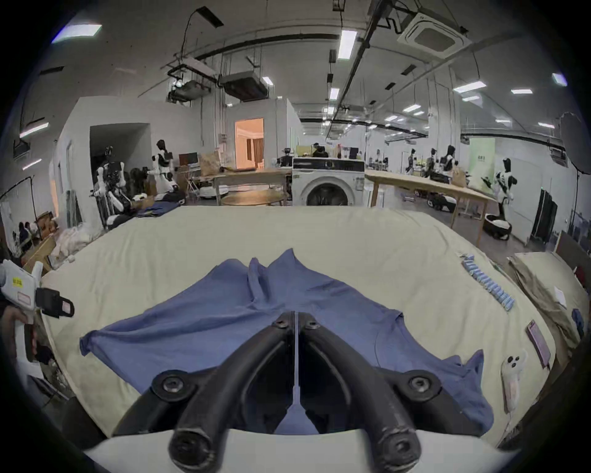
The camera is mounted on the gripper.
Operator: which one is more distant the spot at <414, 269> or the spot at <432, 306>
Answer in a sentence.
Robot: The spot at <414, 269>, it's more distant.
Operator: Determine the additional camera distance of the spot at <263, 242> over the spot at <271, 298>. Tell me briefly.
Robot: by 24.8cm
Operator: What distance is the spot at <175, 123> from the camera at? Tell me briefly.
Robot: Maybe 384.8cm.
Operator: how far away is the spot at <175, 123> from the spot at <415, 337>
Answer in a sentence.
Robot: I'd say 652.0cm.
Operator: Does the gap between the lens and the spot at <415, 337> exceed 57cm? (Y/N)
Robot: N.
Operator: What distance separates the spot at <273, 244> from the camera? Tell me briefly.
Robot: Roughly 56.8cm.
